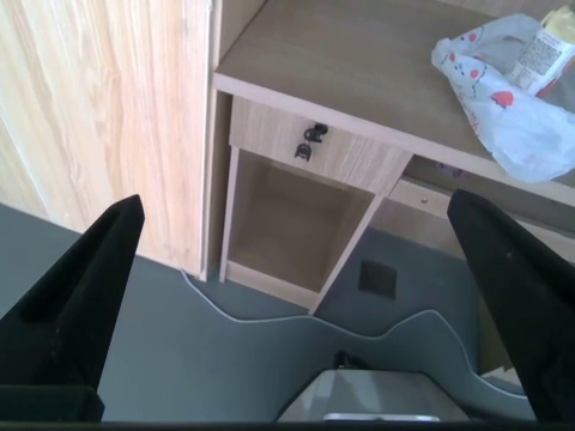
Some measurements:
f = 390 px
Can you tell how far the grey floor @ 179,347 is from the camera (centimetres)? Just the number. 97.2
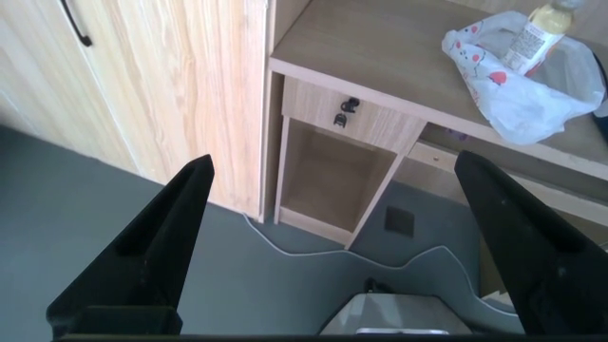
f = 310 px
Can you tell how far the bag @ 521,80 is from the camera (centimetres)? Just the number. 48.6
